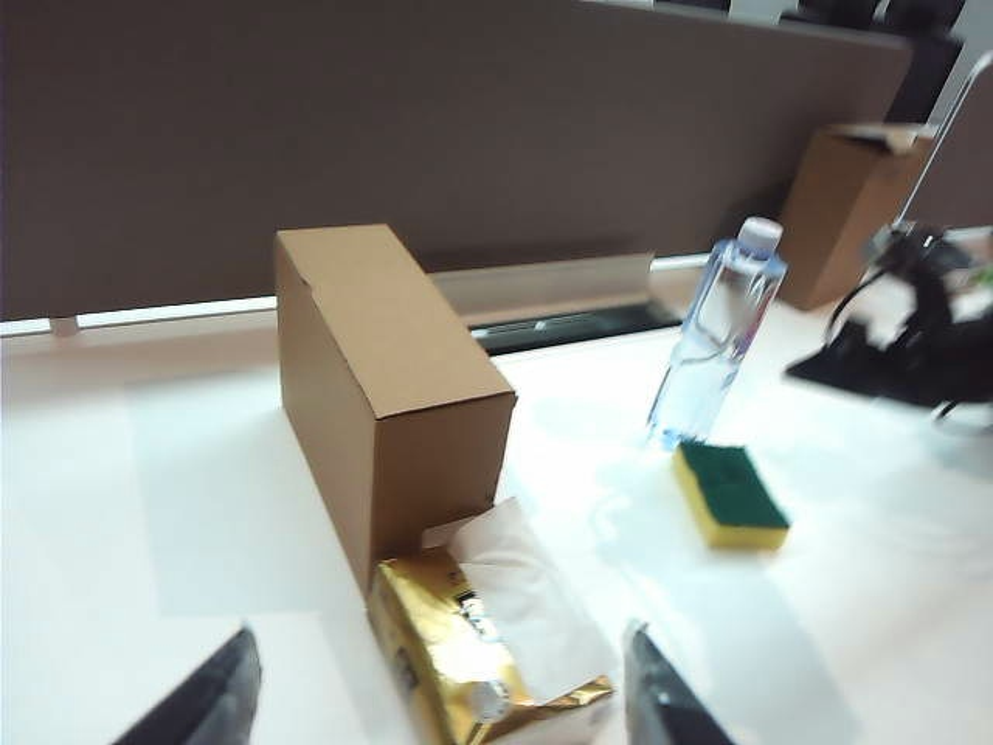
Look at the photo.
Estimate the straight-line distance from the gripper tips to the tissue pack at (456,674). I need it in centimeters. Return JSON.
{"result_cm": 32.8}

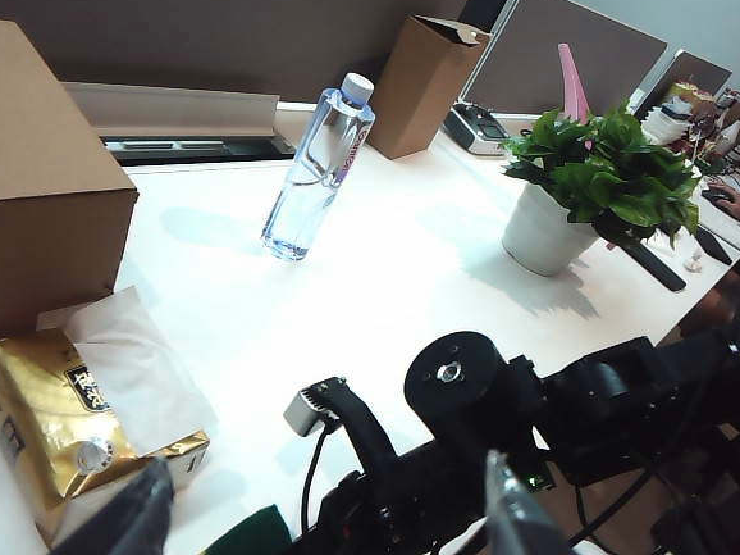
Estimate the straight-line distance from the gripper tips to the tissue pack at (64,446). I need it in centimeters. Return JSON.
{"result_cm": 33.8}

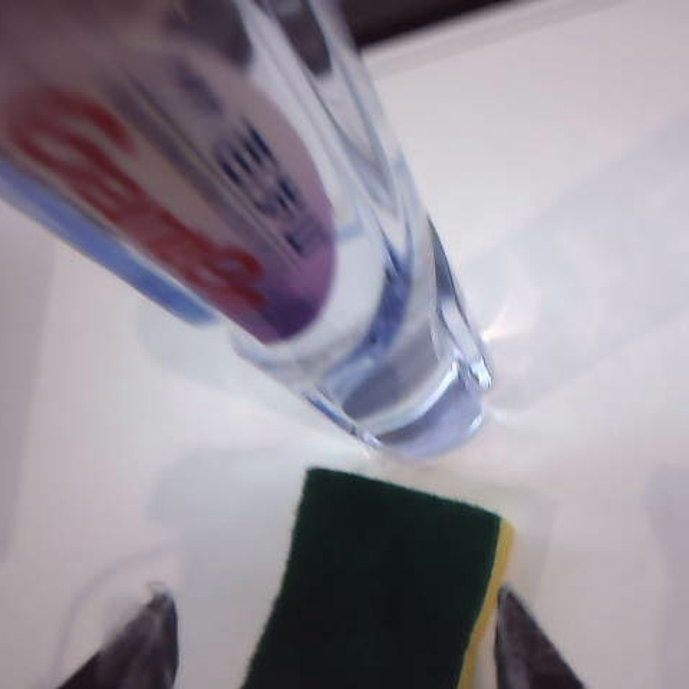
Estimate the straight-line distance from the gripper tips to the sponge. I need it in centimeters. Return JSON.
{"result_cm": 11.8}

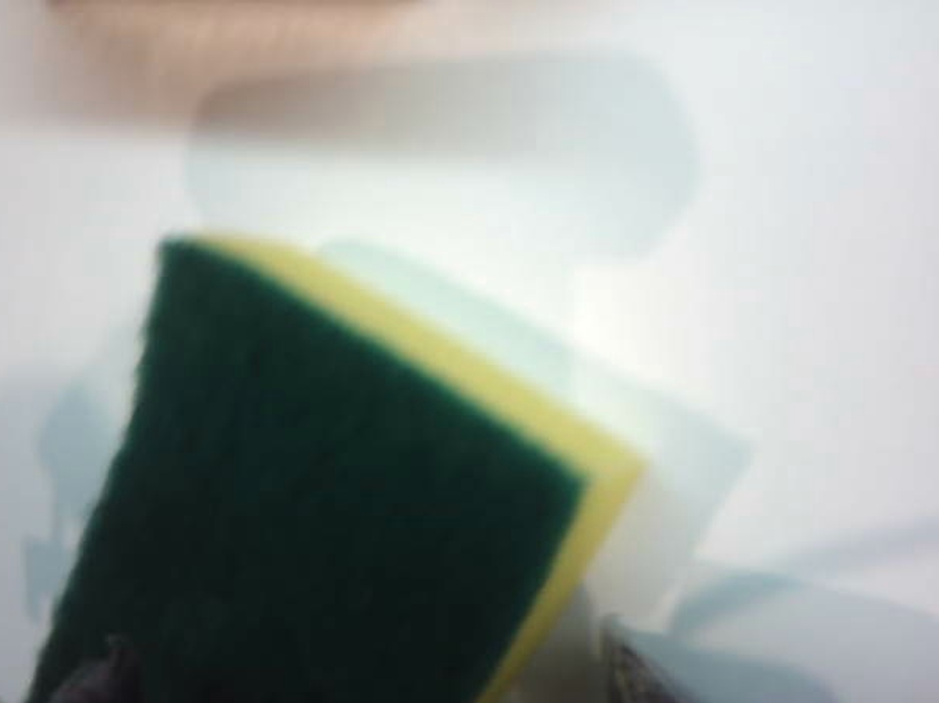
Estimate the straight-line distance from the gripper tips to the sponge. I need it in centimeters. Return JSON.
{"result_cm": 1.8}

